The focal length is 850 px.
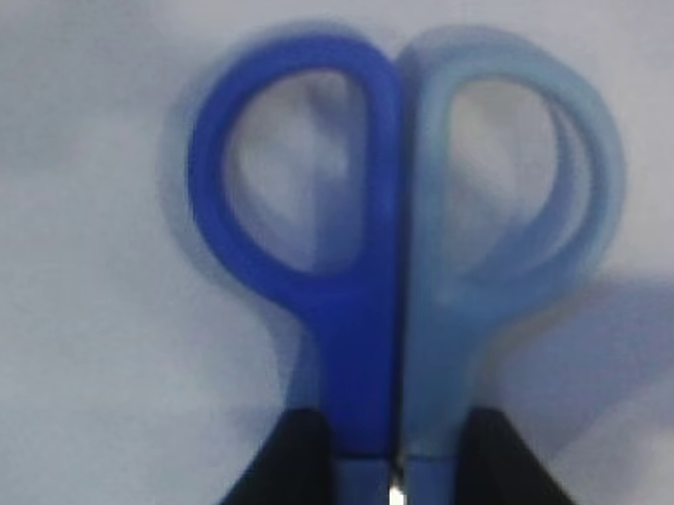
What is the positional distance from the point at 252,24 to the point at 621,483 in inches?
3.04

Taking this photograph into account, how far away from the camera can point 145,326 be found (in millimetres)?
107

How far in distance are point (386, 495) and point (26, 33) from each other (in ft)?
0.228

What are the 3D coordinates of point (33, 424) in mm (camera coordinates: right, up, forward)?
(-39, -22, 112)

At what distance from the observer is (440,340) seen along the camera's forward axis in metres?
0.102

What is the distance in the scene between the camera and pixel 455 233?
9.9cm

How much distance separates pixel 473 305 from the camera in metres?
0.101

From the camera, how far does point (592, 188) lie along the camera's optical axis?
98mm

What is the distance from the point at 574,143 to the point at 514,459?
0.038m

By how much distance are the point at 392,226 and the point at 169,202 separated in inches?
1.05

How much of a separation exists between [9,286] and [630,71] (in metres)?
0.078

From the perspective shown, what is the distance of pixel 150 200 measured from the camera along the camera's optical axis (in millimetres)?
101

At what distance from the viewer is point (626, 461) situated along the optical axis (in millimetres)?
114

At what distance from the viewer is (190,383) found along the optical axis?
0.110m

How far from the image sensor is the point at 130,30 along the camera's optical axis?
0.094 metres

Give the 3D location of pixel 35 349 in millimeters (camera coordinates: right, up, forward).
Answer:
(-37, -12, 108)

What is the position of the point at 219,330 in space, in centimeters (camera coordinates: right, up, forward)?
(-1.5, -1.0, 10.7)
